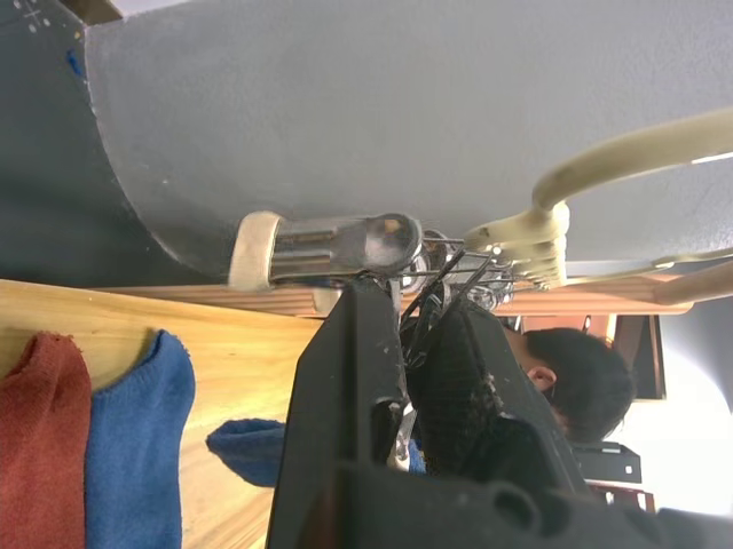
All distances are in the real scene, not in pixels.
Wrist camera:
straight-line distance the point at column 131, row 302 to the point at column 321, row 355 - 299 mm
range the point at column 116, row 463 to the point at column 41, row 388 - 68 mm
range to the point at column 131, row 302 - 322 mm
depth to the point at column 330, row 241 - 112 mm
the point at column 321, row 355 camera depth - 69 mm
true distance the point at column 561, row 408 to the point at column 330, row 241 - 623 mm
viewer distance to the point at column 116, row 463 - 281 mm
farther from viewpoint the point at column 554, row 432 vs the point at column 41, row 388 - the point at column 41, row 388
